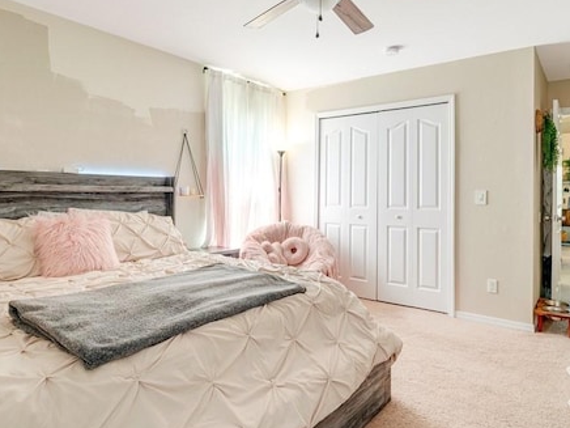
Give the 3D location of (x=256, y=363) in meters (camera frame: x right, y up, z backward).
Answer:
(-0.11, -0.57, -1.47)

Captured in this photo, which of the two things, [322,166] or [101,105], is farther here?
[322,166]

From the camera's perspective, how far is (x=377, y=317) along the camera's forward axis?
3747 millimetres

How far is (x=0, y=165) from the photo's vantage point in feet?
8.33

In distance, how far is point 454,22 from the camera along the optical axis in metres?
2.82

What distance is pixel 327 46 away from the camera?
333 centimetres

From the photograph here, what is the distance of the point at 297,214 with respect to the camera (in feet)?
16.1

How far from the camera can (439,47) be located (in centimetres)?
333

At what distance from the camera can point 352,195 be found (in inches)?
174

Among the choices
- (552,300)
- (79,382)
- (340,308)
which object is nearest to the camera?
(79,382)

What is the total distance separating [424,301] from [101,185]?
327 centimetres

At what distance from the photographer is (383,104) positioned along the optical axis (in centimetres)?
412

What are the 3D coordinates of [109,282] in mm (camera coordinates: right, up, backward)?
(-920, -353, -1994)

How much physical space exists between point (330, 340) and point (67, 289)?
1291 mm

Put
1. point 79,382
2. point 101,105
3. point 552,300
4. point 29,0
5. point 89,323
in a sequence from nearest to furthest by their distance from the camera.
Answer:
1. point 79,382
2. point 89,323
3. point 29,0
4. point 101,105
5. point 552,300

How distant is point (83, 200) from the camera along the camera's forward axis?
2867 mm

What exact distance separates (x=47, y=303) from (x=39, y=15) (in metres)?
2.34

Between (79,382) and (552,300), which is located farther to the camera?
(552,300)

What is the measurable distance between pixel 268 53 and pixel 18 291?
275cm

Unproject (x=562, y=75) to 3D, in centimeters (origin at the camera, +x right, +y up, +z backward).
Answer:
(308, 154, -408)

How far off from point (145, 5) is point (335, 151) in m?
2.61

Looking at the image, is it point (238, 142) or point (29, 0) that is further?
point (238, 142)

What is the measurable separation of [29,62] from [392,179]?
134 inches
